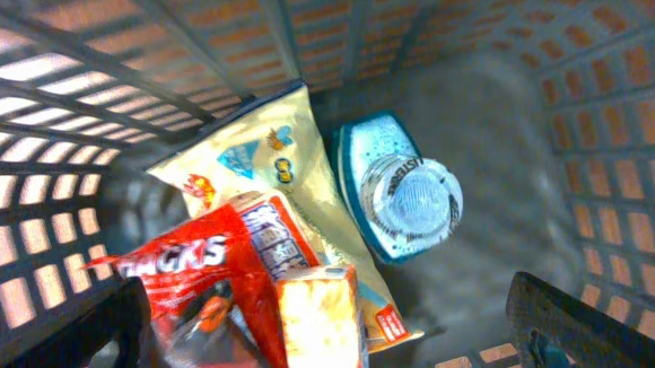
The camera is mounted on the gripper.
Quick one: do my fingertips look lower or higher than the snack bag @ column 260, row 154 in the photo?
lower
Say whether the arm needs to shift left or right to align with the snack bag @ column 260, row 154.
left
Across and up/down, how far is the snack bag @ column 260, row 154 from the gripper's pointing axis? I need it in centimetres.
4.7 cm to the left, 2.9 cm down
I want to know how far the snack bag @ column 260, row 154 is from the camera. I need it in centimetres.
24.4 cm
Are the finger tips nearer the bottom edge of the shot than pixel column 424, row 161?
yes
